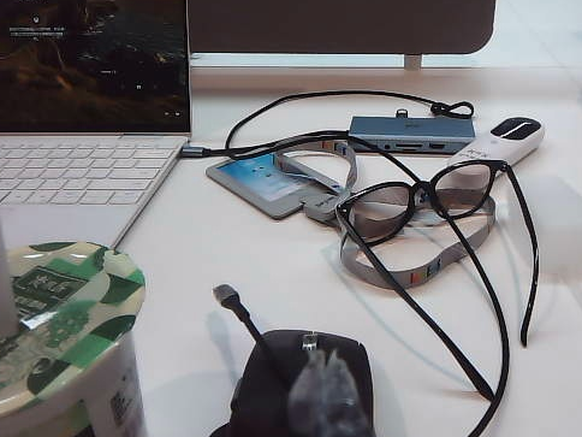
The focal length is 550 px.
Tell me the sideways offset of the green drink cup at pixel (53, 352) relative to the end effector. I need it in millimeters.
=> Left: 98 millimeters
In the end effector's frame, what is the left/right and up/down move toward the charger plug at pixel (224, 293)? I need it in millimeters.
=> Left: 72 millimeters; down: 131 millimeters
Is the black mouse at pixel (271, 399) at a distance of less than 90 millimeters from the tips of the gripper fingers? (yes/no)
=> No
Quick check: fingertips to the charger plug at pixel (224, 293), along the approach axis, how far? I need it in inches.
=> 5.7 inches
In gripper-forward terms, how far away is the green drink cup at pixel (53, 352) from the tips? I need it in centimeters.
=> 5.6 centimeters
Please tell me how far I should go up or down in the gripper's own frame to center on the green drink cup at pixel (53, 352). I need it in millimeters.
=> Down: 68 millimeters
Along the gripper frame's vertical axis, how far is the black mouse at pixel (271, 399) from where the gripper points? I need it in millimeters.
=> Down: 119 millimeters
